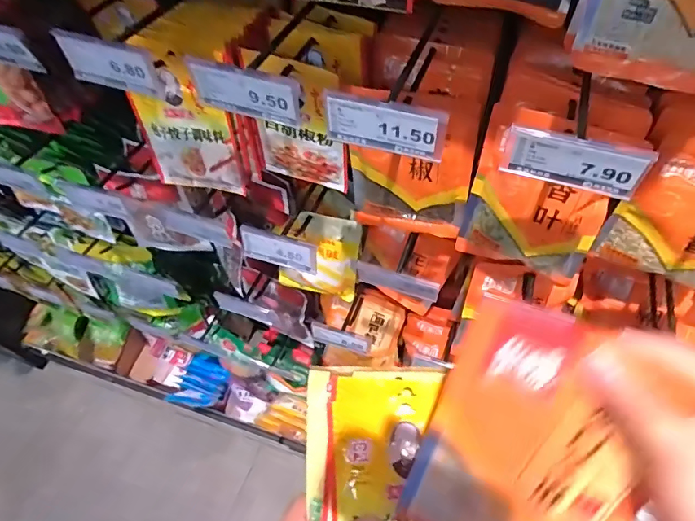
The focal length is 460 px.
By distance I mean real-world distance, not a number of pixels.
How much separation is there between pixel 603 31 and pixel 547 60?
0.13 meters

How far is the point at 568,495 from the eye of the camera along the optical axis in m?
0.26

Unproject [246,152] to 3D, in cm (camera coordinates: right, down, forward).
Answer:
(-12.3, -13.3, 57.2)

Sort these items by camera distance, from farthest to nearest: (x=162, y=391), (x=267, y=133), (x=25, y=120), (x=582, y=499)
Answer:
(x=162, y=391), (x=25, y=120), (x=267, y=133), (x=582, y=499)

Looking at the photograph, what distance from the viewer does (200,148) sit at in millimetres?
553

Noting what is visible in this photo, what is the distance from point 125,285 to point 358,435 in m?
0.81

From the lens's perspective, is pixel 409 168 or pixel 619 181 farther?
pixel 409 168

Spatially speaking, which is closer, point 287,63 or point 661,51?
point 661,51

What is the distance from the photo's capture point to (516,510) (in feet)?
0.91

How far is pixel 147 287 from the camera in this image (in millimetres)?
978

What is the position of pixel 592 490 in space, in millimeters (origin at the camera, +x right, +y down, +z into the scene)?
(143, 134, 259)

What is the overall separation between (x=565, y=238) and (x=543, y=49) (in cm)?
20.1

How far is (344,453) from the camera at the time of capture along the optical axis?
0.34m

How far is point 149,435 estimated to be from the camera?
1.58 m

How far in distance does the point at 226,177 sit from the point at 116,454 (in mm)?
1445

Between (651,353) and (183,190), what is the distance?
674 mm

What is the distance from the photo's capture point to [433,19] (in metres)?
0.45

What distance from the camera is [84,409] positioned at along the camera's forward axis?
159.1 cm

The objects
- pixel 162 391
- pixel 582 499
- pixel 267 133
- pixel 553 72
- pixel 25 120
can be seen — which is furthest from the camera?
pixel 162 391

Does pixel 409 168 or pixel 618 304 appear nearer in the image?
pixel 409 168

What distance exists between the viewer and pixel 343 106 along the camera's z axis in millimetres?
374

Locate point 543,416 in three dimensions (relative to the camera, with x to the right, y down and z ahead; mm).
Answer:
(114, 90, 259)
